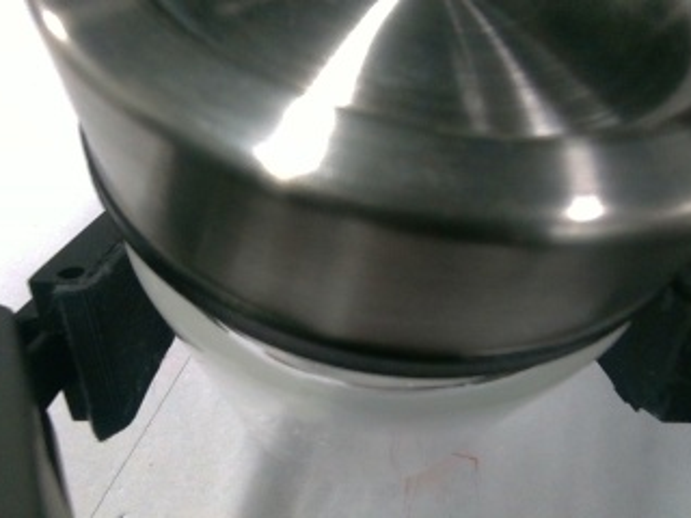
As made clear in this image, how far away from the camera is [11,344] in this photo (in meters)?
0.064

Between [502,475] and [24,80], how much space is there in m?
0.293

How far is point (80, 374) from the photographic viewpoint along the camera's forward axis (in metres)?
0.074

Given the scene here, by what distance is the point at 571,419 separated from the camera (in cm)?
17.0

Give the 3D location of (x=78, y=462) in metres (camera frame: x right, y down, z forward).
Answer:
(-0.087, 0.067, 0.151)

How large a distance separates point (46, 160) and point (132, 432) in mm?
139

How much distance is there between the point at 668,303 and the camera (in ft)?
0.251

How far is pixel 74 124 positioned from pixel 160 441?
0.165m

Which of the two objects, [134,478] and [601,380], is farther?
[601,380]

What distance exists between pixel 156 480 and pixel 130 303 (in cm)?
9.8

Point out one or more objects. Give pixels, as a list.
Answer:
- steel lid [389,206]

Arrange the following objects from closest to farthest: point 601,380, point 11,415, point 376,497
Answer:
1. point 11,415
2. point 376,497
3. point 601,380

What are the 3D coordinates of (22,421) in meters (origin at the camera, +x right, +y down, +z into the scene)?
(-0.038, 0.019, 0.053)

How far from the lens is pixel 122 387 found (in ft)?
0.262

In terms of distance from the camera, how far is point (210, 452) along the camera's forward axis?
6.11 inches

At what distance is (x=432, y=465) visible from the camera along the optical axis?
0.158 meters

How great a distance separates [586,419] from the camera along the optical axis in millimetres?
171

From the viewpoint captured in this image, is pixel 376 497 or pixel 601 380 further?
pixel 601 380
